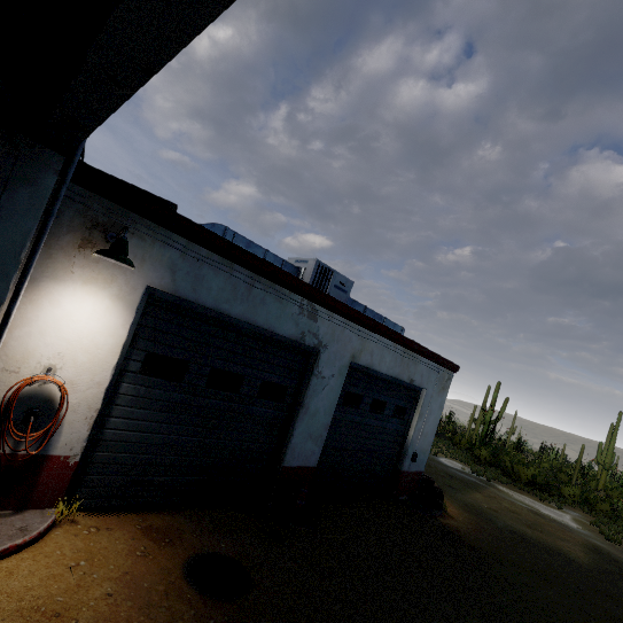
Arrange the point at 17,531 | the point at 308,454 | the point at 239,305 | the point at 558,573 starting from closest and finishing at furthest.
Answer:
the point at 17,531 → the point at 239,305 → the point at 308,454 → the point at 558,573

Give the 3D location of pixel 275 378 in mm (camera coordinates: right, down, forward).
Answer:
(-674, 1266, 6867)

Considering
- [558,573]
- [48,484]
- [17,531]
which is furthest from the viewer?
[558,573]

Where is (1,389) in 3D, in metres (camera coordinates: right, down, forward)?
(-3.45, 0.87, 4.00)

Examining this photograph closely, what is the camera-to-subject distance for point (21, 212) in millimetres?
3239

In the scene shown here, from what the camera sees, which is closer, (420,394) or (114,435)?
(114,435)

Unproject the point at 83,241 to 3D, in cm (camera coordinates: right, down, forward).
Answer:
(-272, -82, 435)

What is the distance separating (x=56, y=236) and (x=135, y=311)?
1.23 m

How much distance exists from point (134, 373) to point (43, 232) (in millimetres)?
2246

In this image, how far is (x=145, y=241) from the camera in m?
4.82

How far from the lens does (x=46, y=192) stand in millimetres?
3341

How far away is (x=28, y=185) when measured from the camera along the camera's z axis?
3.25m

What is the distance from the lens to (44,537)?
413 cm

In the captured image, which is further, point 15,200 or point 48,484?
point 48,484

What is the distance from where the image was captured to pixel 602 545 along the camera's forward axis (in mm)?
15177

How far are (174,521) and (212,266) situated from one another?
3.91m

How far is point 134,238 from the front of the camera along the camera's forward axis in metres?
4.73

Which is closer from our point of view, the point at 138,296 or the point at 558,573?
the point at 138,296

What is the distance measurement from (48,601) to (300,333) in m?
4.82

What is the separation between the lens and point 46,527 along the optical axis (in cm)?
414

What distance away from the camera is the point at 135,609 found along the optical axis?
11.9 ft

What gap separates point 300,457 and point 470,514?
8.64m

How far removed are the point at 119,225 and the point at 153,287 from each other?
893 mm
